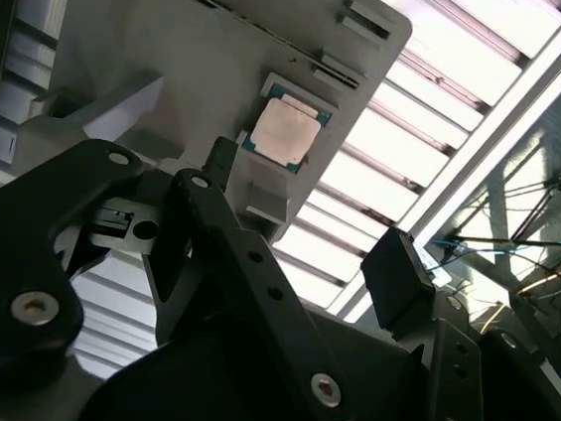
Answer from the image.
Query: Compute the depth difference, the spot at <526, 214> minus the spot at <412, 288>.
Result: approx. 113.8 cm
Query: Compute the depth difference, the spot at <288, 257> minus the spot at <115, 84>.
Result: approx. 8.0 cm
Query: Compute the depth difference, the spot at <558, 140> minus the spot at <368, 417>.
Result: approx. 107.4 cm
Query: From this vantage point, how far off is the spot at <518, 34>?
Result: approx. 27.3 cm
Query: Please give distance of the spot at <526, 214> from the spot at <288, 257>.
Result: approx. 119.6 cm
Query: distance from the spot at <412, 288> to the spot at <518, 34>?
Result: approx. 24.3 cm
